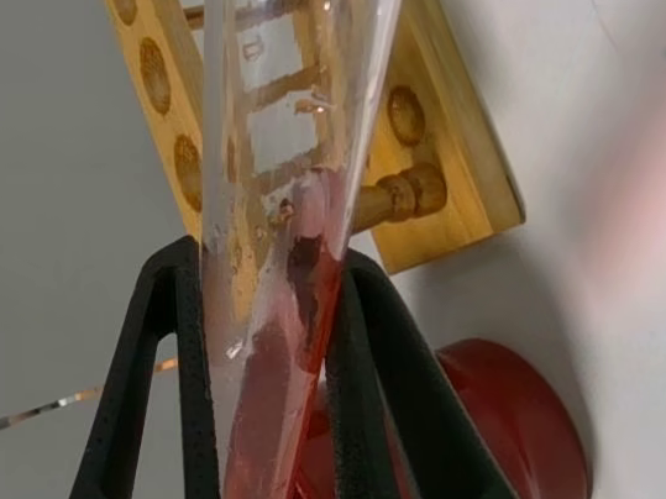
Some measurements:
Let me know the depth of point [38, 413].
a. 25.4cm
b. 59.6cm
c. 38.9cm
c. 38.9cm
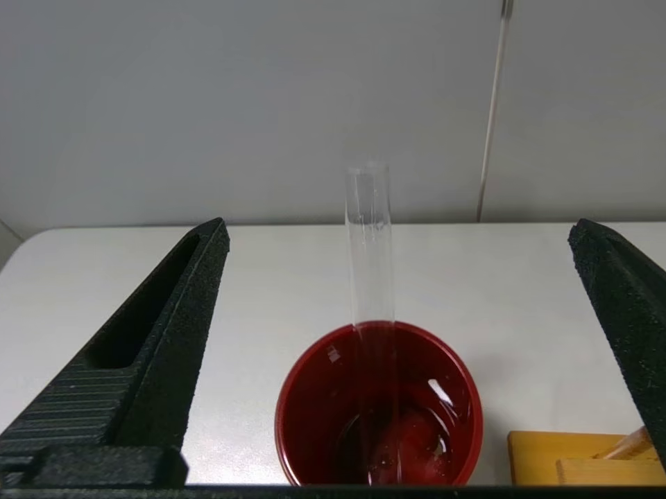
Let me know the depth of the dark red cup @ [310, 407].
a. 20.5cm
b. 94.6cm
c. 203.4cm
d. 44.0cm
a. 20.5cm
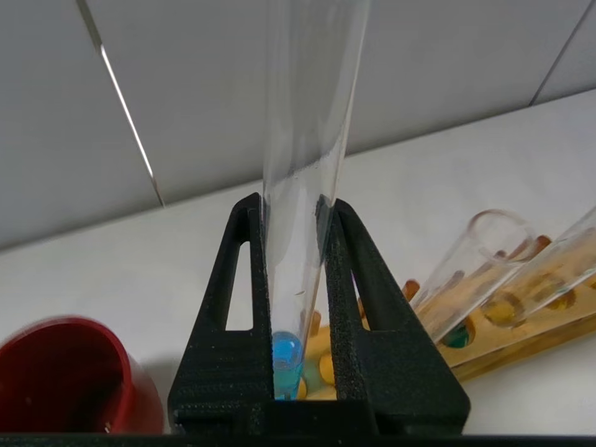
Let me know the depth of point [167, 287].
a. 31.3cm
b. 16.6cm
a. 31.3cm
